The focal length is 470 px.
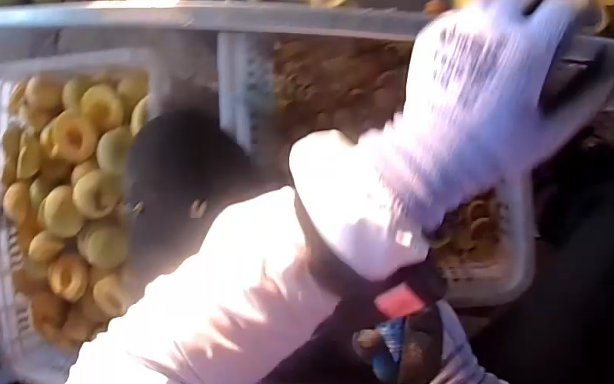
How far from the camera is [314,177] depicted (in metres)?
0.248

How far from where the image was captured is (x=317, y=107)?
2.222 ft

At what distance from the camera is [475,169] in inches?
8.64

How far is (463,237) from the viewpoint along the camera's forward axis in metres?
0.618

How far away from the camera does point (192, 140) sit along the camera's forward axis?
451 mm

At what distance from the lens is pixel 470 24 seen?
21.2 centimetres

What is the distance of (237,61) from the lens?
55.9cm

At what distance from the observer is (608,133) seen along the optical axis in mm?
648
